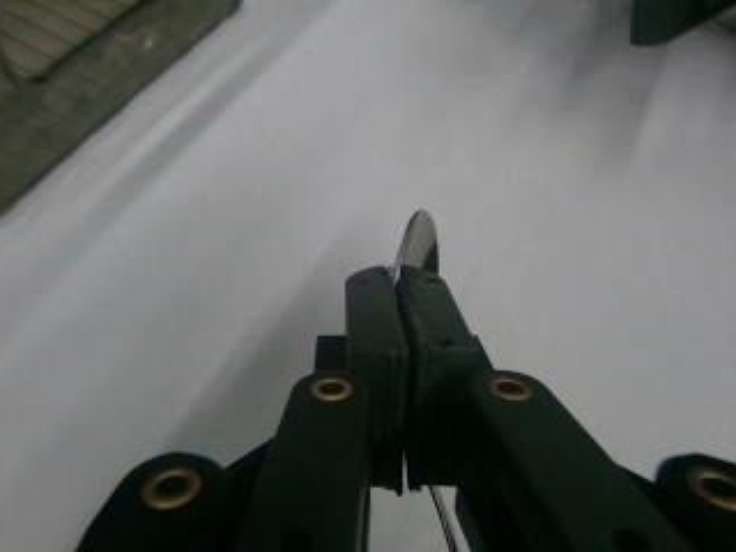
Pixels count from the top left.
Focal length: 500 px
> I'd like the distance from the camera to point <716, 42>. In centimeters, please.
Point <716, 42> is at a depth of 27.6 centimeters.
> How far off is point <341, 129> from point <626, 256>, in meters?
Straight-line distance, point <626, 256> to point <341, 129>: 0.121 meters.
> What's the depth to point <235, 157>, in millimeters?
The depth of point <235, 157> is 182 millimeters.
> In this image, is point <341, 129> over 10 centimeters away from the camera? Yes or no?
Yes
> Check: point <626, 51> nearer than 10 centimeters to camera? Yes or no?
No
